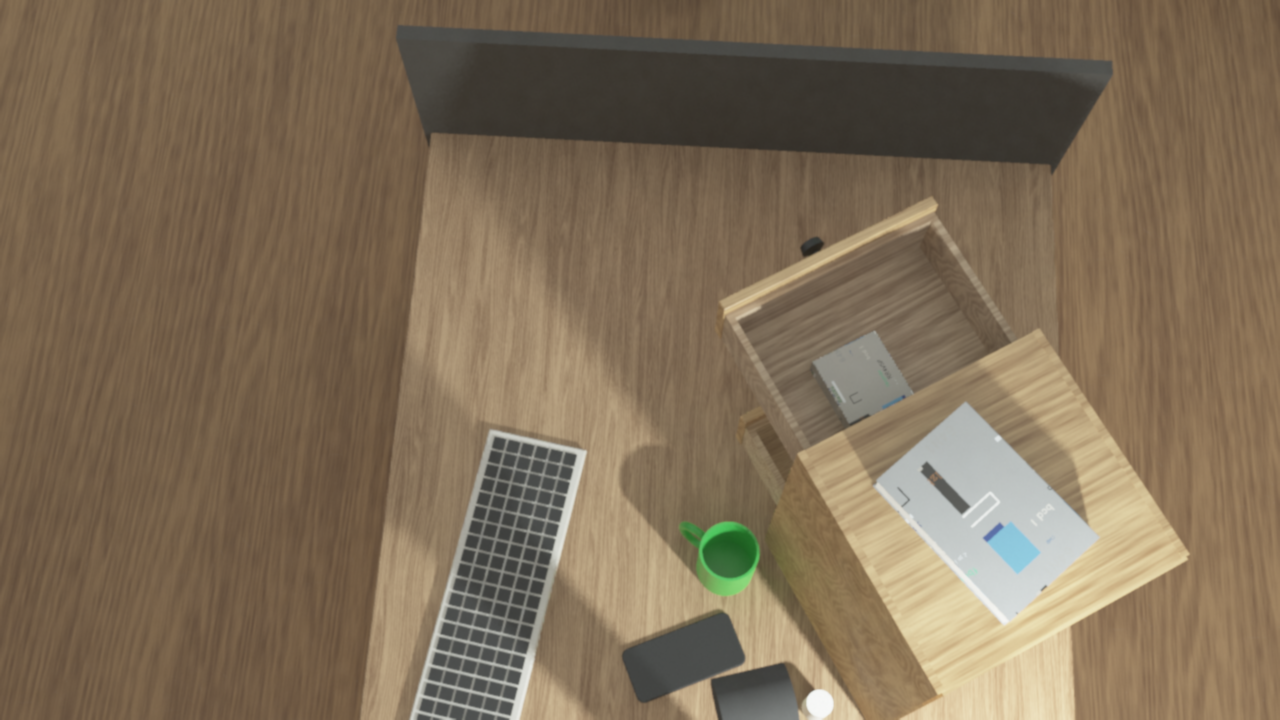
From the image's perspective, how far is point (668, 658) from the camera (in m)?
1.73

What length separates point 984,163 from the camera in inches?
77.52

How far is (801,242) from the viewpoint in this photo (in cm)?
192.9

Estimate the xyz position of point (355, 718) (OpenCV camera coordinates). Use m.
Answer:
(-0.477, 0.601, 2.336)

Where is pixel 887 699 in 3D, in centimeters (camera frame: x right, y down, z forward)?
(27.4, 37.6, 154.5)

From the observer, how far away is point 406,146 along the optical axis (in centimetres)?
269.5

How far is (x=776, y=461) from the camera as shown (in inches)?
67.30

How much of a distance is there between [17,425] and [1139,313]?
2.06 metres

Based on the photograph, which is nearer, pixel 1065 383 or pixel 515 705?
pixel 1065 383

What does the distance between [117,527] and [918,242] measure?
1569 millimetres

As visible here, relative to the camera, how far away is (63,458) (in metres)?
2.49

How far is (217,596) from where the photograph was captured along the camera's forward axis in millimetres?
2405

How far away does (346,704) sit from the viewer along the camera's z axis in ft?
7.69

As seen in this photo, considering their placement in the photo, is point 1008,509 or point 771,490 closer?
point 1008,509

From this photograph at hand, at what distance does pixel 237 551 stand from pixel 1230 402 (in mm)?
1790

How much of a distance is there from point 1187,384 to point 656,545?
48.79 inches

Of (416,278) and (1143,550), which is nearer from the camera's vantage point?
(1143,550)
